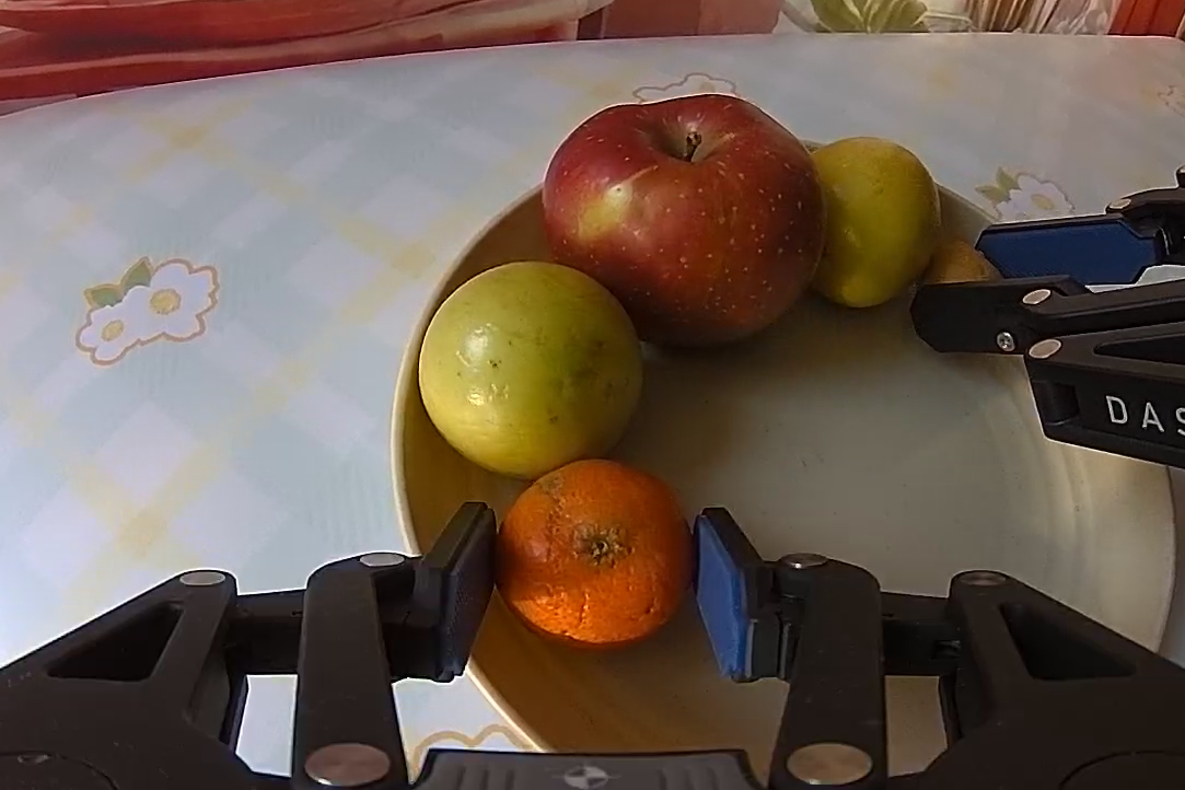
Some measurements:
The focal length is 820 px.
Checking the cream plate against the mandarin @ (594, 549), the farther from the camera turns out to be the cream plate.
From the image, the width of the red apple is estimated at 2.6 inches.
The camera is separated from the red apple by 7.0 inches.
